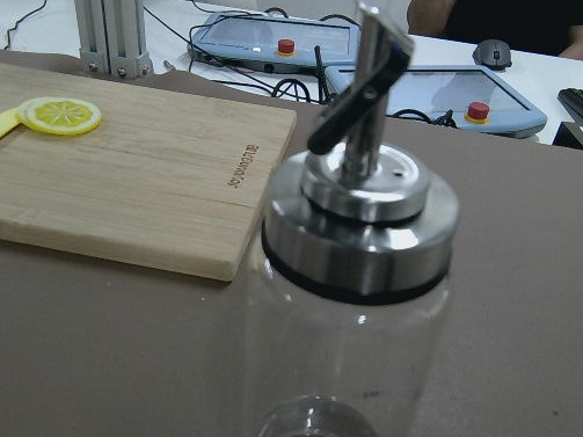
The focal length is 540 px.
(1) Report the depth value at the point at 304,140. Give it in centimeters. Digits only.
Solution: 51.2
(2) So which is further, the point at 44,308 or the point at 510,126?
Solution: point at 510,126
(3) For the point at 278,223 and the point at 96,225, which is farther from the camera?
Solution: point at 96,225
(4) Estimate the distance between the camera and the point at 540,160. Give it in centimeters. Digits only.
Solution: 52.2
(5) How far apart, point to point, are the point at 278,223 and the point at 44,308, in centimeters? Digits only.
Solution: 23.6
